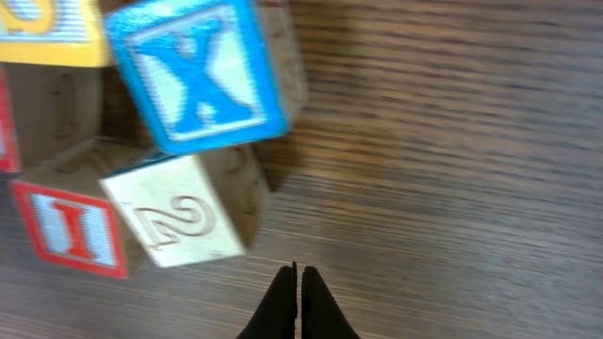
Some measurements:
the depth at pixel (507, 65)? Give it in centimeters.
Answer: It's about 7.7 centimeters away.
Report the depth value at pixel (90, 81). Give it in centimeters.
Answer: Looks like 9.1 centimeters.
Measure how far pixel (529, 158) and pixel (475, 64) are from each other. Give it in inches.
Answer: 1.3 inches
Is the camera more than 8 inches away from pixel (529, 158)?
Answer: No
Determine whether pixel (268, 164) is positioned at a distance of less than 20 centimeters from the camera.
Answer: Yes
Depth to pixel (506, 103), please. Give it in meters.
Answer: Close to 0.081 meters.
